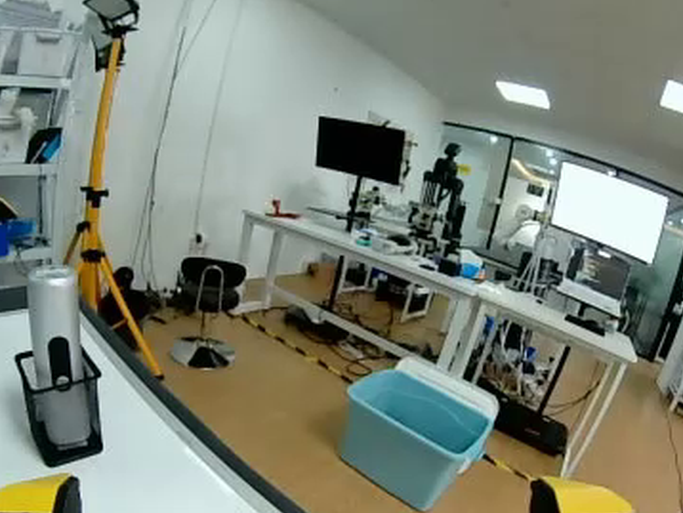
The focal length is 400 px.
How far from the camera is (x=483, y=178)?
5648 millimetres

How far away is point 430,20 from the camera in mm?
3090

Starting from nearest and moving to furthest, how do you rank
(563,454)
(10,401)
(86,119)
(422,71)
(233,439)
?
(10,401)
(233,439)
(563,454)
(86,119)
(422,71)

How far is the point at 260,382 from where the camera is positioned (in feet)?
6.473

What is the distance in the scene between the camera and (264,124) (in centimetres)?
318.4

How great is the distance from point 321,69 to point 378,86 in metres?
1.031

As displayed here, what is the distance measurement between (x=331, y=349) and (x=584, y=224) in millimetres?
1706

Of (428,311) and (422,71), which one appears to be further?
(422,71)

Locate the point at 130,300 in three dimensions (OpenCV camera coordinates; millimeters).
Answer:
(-1238, 233, 2130)

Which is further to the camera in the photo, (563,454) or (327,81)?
(327,81)

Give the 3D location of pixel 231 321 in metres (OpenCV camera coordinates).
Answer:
(-0.739, 0.431, 2.617)

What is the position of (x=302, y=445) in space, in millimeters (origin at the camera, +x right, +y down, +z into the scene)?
(-157, 794, 1560)

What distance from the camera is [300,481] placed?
4.397 ft

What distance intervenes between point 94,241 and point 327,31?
2939 mm

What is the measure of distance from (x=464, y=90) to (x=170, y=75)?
3.863m

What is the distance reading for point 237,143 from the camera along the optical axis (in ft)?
9.924

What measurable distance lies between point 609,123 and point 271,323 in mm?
4510

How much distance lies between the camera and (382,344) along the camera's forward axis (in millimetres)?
2531

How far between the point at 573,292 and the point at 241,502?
1840mm

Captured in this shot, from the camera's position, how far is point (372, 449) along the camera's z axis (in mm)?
1400

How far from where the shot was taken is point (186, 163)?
2689 mm

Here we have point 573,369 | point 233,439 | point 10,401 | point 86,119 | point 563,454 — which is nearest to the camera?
point 10,401

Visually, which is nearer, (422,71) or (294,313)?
(294,313)
